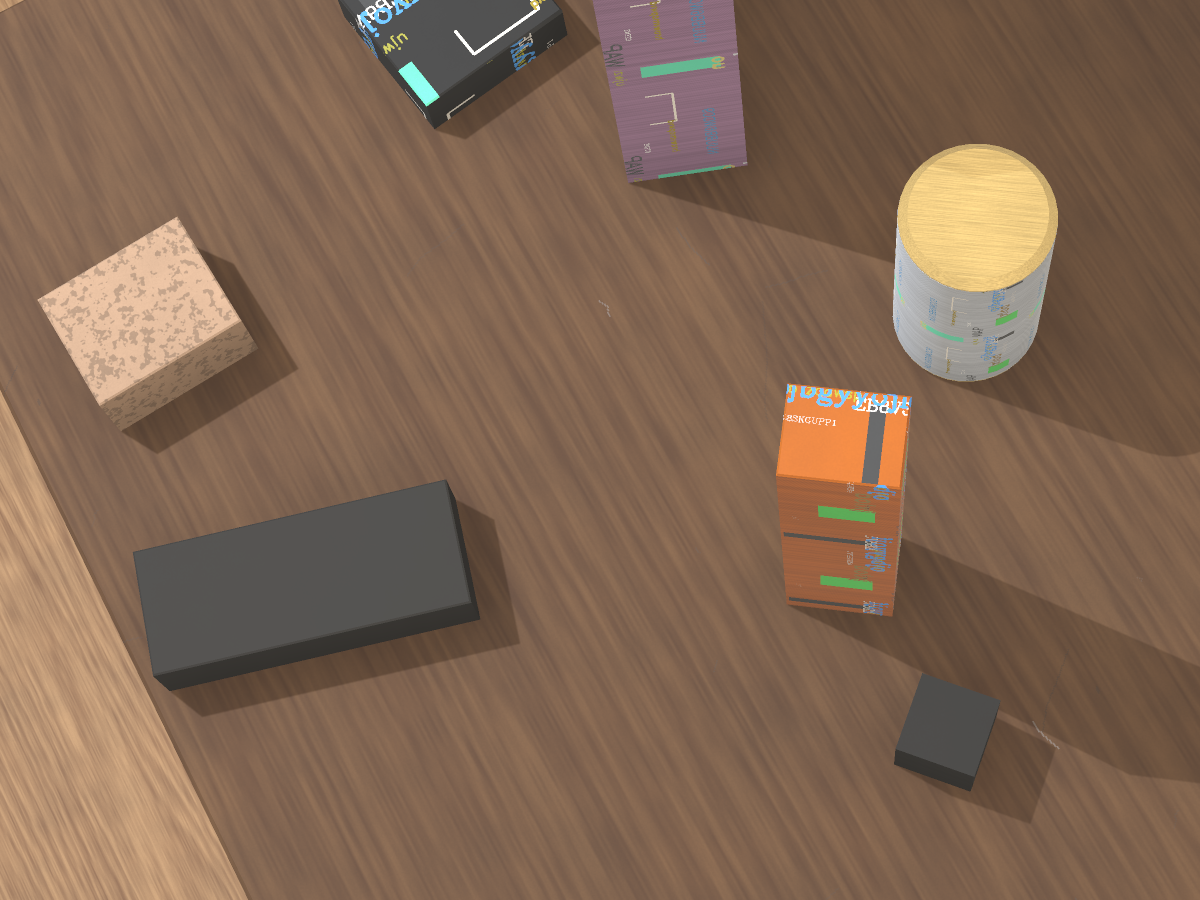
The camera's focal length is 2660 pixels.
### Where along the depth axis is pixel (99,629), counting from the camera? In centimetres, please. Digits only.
193.6

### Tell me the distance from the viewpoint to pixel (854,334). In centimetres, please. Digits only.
121.7

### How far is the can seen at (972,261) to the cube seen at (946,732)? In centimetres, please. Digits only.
19.9

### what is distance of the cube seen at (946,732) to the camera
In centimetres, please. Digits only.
112.3

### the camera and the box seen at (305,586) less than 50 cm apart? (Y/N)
N.

